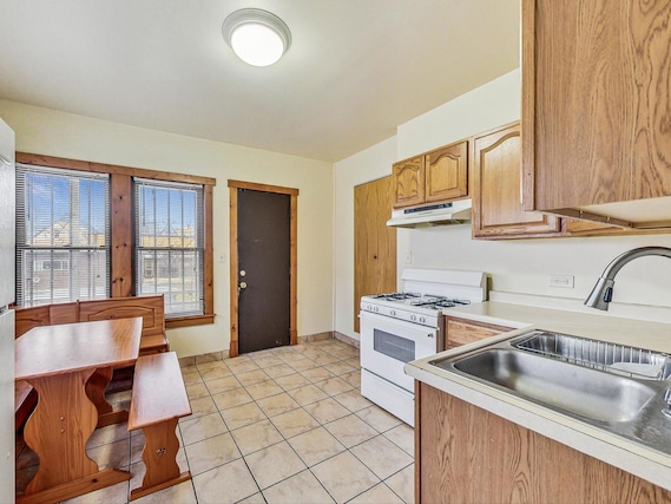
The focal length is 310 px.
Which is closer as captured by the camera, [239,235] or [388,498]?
[388,498]

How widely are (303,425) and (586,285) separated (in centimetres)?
223

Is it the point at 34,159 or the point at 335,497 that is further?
the point at 34,159

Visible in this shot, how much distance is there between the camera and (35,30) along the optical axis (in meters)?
1.90

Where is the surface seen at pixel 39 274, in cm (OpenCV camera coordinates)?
(-278, 21, 293)

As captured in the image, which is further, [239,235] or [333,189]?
[333,189]

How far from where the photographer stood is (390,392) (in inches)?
96.7

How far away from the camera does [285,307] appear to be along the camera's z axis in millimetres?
4300

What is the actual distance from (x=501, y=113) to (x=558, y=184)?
224 centimetres

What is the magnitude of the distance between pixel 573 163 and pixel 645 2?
258mm

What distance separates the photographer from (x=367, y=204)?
4041mm

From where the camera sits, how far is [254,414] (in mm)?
2522

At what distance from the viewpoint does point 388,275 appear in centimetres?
370

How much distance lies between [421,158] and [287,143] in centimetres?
185

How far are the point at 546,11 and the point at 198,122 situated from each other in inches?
130

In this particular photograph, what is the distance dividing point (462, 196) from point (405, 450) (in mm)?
1866

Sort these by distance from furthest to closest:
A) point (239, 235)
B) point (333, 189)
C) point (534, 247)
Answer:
point (333, 189) → point (239, 235) → point (534, 247)

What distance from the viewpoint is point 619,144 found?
0.52 meters

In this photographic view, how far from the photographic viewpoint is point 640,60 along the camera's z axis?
50cm

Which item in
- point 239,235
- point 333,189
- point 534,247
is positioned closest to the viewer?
point 534,247

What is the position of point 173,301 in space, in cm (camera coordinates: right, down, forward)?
(-187, 57, 358)

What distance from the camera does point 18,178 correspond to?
2.84 metres

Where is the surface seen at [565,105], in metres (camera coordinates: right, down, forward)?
(0.44, -0.28, 0.59)
